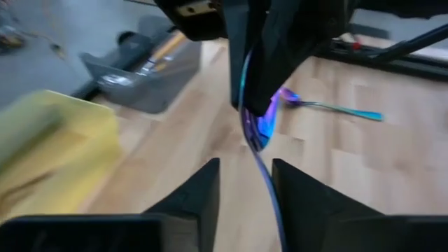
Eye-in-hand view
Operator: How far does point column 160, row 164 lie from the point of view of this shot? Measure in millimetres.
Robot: Roughly 308 millimetres
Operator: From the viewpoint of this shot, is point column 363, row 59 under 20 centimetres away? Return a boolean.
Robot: False
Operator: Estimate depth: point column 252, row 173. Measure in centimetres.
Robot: Roughly 30.7 centimetres
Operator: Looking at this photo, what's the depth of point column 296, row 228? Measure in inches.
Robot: Roughly 3.0 inches
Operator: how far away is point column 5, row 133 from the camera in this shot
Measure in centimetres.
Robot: Roughly 27.7 centimetres
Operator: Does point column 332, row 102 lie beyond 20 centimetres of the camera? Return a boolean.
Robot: True
